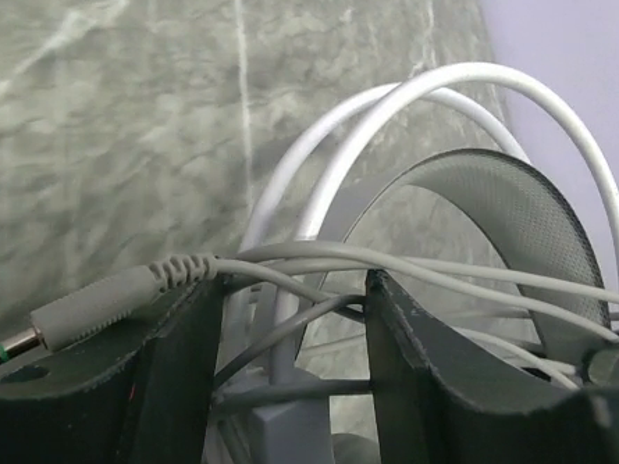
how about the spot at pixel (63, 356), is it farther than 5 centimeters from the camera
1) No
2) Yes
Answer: 2
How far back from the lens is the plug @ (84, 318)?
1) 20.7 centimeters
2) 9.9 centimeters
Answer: 2
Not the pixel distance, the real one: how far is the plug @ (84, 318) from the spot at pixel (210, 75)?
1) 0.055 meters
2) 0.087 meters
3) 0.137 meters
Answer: 3
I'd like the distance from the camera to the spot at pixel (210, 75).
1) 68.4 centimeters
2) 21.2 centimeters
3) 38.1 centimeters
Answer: 2
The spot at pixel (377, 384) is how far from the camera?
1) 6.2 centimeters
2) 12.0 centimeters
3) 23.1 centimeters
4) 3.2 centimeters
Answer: 2
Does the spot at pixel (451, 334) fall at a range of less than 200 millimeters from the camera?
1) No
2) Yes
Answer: 2
